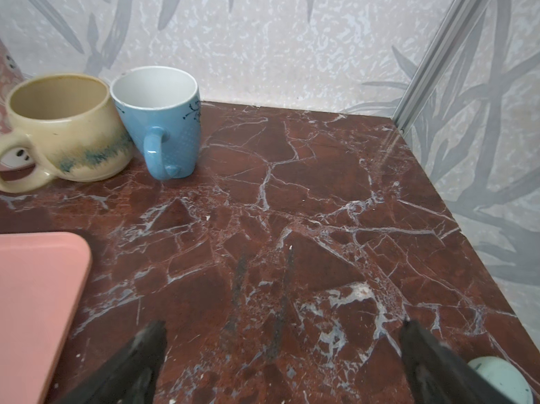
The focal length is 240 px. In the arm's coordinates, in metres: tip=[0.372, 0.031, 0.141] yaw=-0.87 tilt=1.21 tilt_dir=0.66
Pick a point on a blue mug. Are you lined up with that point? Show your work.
Blue mug: pixel (155, 93)
Where the gripper would land if it went straight down: (257, 379)
Offset right in the picture: about -0.139 m
Offset up in the picture: about 0.244 m
Picture right, in the arm's axes = (cos(yaw), sin(yaw)) = (cos(-0.87), sin(-0.87)) = (0.645, -0.764)
Picture up, in the arm's axes = (-sin(yaw), cos(yaw)) = (0.764, 0.645)
Move = offset right * picture right + offset up * picture up = -0.139 * (0.645, -0.764) + 0.244 * (0.764, 0.645) = (0.097, 0.264) m
Goal = tip + move = (0.372, 0.031) + (0.097, 0.264) = (0.469, 0.295) m
Length of the move = sqrt(0.097^2 + 0.264^2) = 0.281 m
Lined up (within 0.02 m)? 0.281 >= 0.02, so no
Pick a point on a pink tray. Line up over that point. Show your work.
Pink tray: pixel (21, 275)
Where the gripper would land if it went straight down: (257, 379)
Offset right in the picture: about -0.214 m
Offset up in the picture: about 0.067 m
Picture right, in the arm's axes = (cos(yaw), sin(yaw)) = (cos(-0.87), sin(-0.87)) = (0.645, -0.764)
Picture up, in the arm's axes = (-sin(yaw), cos(yaw)) = (0.764, 0.645)
Move = offset right * picture right + offset up * picture up = -0.214 * (0.645, -0.764) + 0.067 * (0.764, 0.645) = (-0.087, 0.207) m
Goal = tip + move = (0.372, 0.031) + (-0.087, 0.207) = (0.285, 0.238) m
Length of the move = sqrt((-0.087)^2 + 0.207^2) = 0.225 m
Lined up before moving (within 0.02 m)? 0.225 >= 0.02, so no
